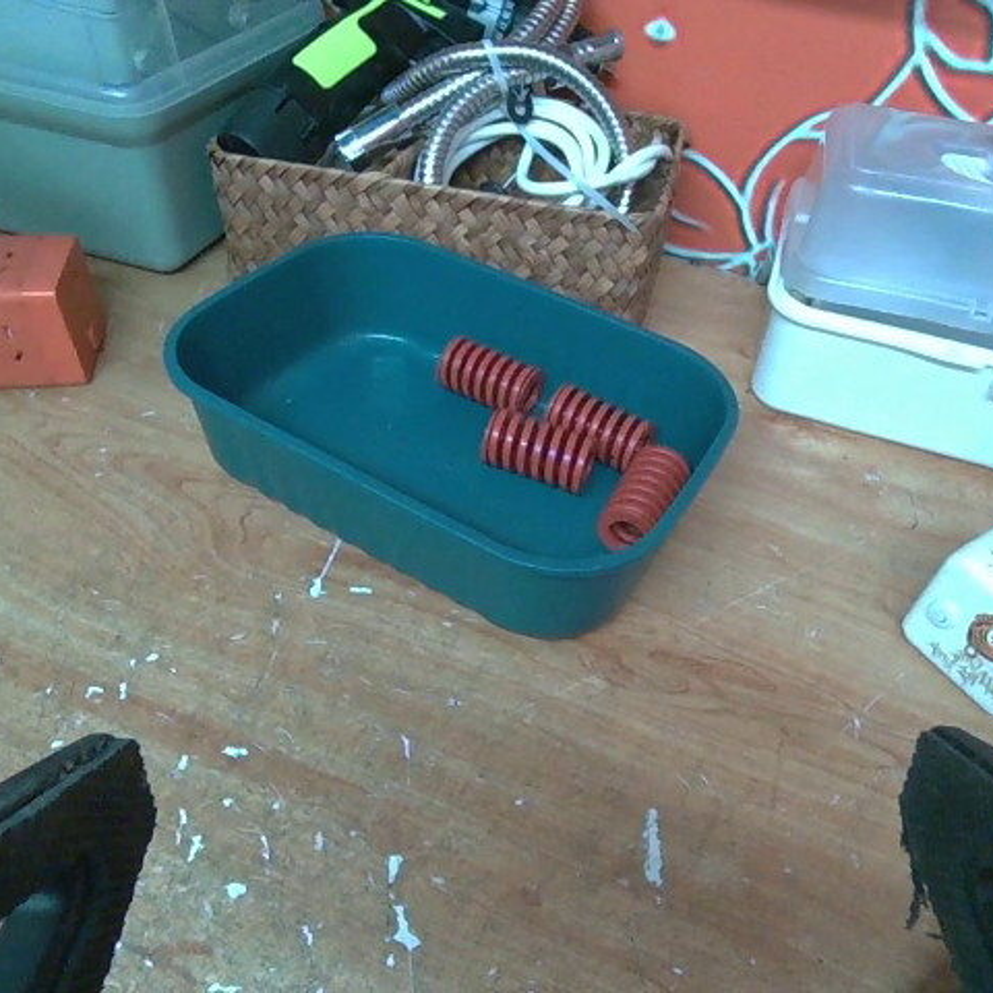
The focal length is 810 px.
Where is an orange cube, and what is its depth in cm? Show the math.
Pixel: (13, 298)
Endpoints: (15, 236), (15, 385)
Apparent size = 385 − 236 = 149 px
Actual size ≈ 7.6 cm
Distance = focal length × actual size ÷ apparent size = 810 × 7.6 ÷ 149 = 41.3 cm
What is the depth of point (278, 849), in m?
0.27
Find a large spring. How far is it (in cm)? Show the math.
Pixel: (476, 371)
Endpoints: (480, 402), (500, 353)
Apparent size = √((500 − 480)² + (402 − 353)²) = 53 px
Actual size ≈ 2.9 cm
Distance = focal length × actual size ÷ apparent size = 810 × 2.9 ÷ 53 = 44.3 cm
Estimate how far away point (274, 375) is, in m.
0.43
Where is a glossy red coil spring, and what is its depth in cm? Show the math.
Pixel: (528, 445)
Endpoints: (487, 432), (593, 468)
Apparent size = √((593 − 487)² + (468 − 432)²) = 112 px
Actual size ≈ 5.4 cm
Distance = focal length × actual size ÷ apparent size = 810 × 5.4 ÷ 112 = 39.1 cm
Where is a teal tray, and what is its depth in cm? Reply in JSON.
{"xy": [303, 367], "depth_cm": 44.1}
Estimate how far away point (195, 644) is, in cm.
32.4
